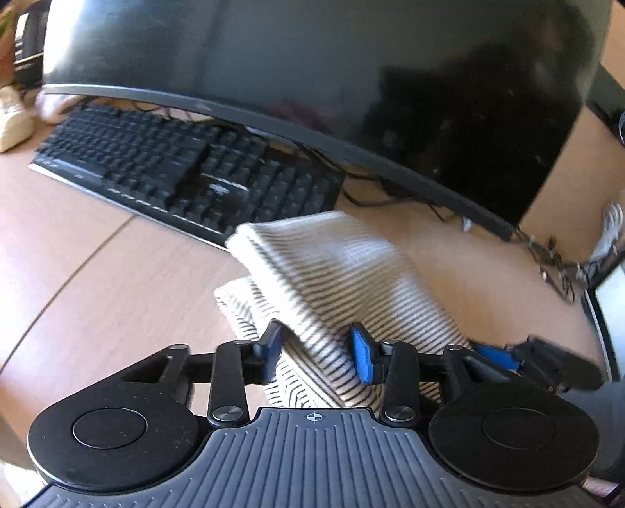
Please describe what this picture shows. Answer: A black two-jawed gripper is at a striped cloth on a pale wooden desk, with a black keyboard and a dark curved monitor behind it.
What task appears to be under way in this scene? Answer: The gripper appears to be picking up or moving a striped cloth on the desk.
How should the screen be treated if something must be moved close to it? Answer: Avoid touching or scratching its surface.
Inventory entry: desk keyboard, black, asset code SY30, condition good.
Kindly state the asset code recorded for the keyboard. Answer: SY30
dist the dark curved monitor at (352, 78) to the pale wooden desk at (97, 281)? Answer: About 284 mm.
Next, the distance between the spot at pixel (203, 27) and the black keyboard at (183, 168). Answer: About 151 mm.
